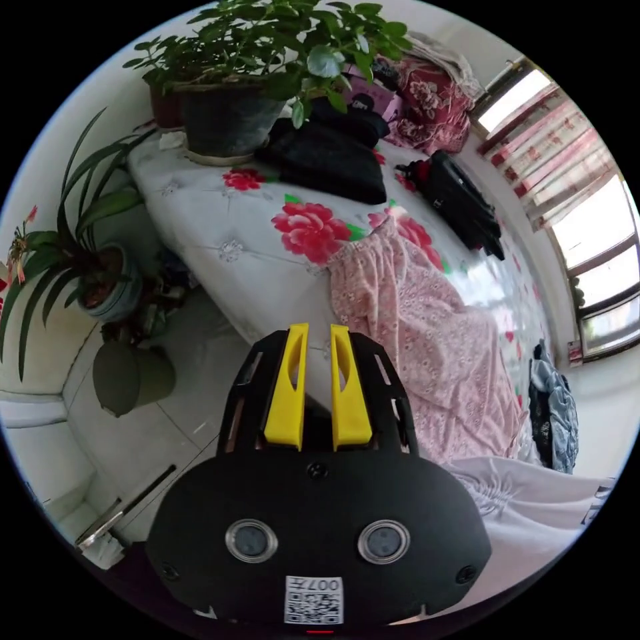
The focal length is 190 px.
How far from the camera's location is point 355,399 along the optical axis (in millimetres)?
74

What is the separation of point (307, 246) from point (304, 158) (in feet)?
0.60

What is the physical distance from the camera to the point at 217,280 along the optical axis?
8.83 inches

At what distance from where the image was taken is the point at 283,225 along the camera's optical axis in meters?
0.26

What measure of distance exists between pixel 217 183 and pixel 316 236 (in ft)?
0.67

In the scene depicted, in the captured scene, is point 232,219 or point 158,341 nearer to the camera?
point 232,219

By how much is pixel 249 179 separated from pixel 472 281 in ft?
1.96

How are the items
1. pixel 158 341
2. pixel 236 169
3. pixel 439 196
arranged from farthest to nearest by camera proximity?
1. pixel 158 341
2. pixel 439 196
3. pixel 236 169

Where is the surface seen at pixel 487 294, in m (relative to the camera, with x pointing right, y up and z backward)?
(0.525, 0.097, -0.449)

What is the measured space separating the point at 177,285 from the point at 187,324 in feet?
0.81

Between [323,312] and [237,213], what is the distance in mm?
197

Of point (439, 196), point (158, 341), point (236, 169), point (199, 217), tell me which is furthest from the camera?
point (158, 341)

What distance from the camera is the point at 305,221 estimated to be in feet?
0.90

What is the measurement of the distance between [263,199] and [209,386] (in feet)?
3.16

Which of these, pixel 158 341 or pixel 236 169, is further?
pixel 158 341

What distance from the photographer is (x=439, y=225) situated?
1.383ft

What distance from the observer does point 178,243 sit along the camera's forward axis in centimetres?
22.3

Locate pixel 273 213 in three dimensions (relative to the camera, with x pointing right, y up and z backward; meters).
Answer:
(-0.076, 0.174, -0.256)

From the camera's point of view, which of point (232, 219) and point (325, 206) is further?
point (325, 206)

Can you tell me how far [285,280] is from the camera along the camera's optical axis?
238 mm

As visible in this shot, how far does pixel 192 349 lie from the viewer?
874 millimetres

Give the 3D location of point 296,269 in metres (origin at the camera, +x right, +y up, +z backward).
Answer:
(-0.034, 0.076, -0.246)

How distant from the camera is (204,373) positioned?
2.883ft
